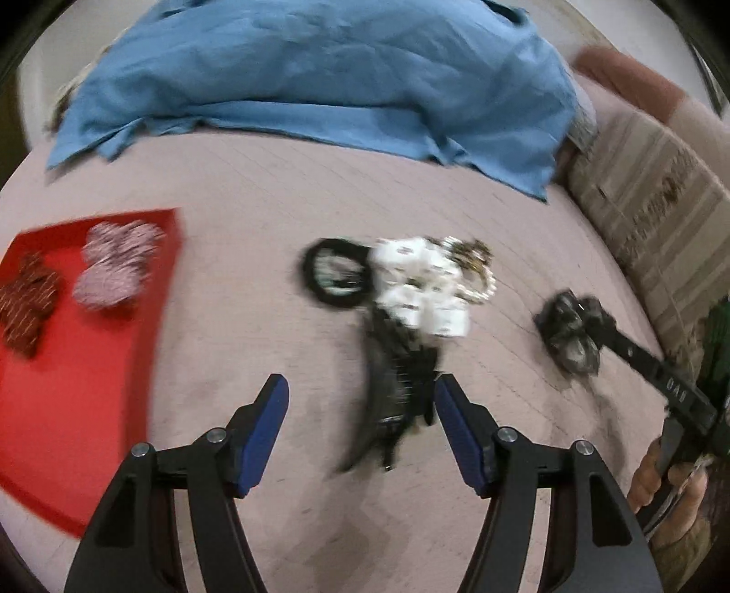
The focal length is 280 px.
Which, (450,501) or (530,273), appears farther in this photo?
(530,273)

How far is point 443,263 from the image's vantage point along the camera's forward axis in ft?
0.694

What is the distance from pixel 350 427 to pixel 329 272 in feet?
0.367

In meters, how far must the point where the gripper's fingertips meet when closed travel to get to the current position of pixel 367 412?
0.048

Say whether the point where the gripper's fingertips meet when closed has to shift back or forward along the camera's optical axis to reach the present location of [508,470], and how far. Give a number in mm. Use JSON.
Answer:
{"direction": "back", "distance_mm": 72}

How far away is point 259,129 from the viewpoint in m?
0.326

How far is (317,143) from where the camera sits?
0.335m

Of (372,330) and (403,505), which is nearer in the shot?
(403,505)

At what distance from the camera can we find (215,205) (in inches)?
9.12

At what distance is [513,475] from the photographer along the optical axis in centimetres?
5.6

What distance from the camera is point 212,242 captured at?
208mm

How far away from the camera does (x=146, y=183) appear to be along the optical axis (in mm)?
230

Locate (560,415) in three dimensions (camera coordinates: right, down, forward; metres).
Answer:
(0.178, 0.099, 0.193)

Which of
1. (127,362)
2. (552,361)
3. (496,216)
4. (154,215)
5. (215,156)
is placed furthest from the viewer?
(496,216)

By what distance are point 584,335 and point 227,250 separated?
1.085 feet

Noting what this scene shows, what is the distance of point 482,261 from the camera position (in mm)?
252

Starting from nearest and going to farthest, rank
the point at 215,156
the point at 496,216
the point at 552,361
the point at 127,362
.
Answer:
the point at 127,362 < the point at 552,361 < the point at 215,156 < the point at 496,216

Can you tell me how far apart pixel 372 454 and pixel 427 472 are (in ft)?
0.124

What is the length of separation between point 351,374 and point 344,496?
7.9 cm

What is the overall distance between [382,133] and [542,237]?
0.289 m

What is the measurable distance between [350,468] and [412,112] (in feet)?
1.580

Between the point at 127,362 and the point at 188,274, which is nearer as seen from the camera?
the point at 127,362

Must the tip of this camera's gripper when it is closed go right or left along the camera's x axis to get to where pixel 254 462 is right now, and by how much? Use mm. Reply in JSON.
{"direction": "left", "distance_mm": 33}

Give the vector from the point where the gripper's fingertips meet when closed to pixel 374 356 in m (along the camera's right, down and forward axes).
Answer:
(0.008, -0.002, 0.048)

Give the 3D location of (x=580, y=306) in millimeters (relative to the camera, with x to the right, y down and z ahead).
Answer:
(213, 0, 215)

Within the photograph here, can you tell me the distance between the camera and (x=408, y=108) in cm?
36.9

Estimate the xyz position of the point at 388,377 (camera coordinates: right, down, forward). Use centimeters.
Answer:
(1.4, 4.1, 15.7)
